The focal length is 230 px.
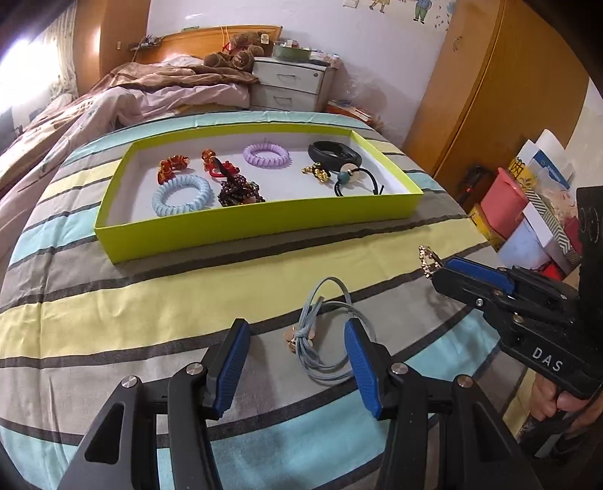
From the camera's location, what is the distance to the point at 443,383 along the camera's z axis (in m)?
0.068

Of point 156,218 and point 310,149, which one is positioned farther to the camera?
point 310,149

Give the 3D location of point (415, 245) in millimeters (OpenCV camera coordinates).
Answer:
(111, -18, 200)

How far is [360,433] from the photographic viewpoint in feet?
0.319

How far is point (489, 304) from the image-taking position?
9.8 centimetres

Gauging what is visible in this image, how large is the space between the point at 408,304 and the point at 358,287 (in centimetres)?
4.2

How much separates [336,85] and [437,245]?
1533mm

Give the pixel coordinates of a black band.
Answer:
(334, 153)

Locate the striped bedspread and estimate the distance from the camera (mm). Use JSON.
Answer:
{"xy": [113, 320], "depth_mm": 106}

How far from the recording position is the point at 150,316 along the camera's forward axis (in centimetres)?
11.6

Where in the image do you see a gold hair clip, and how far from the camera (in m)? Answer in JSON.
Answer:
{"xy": [428, 260], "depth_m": 0.147}

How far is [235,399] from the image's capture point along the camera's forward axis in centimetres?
10.0

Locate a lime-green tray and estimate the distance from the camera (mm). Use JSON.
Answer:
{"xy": [264, 226], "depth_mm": 160}

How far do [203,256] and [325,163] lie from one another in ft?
0.559

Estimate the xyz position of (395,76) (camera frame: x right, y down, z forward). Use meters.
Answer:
(0.648, -1.253, 1.067)

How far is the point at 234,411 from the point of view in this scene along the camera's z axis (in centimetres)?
9.6

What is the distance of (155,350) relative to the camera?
105mm

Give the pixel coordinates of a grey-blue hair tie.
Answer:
[320,339]

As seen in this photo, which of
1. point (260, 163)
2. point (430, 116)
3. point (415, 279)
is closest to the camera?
point (415, 279)

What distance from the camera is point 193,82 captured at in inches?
28.60

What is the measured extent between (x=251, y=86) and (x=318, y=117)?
0.989m

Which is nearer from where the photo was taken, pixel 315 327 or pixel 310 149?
pixel 315 327
